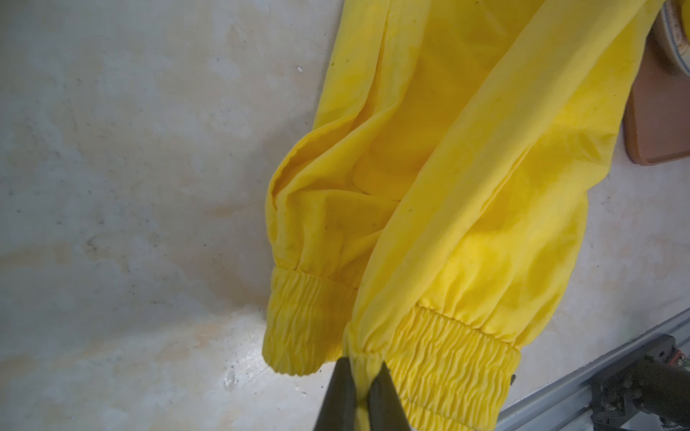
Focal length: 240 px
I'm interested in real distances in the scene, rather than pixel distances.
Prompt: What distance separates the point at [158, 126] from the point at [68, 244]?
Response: I'd say 0.075 meters.

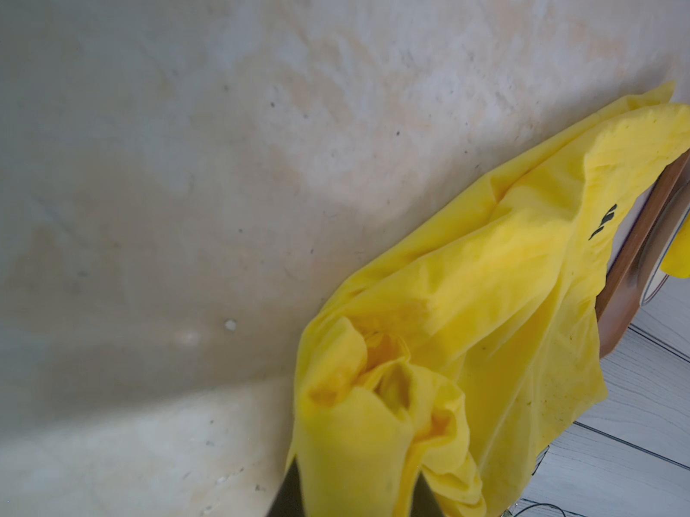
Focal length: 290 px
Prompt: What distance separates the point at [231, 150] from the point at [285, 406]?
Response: I'd say 0.094 meters.

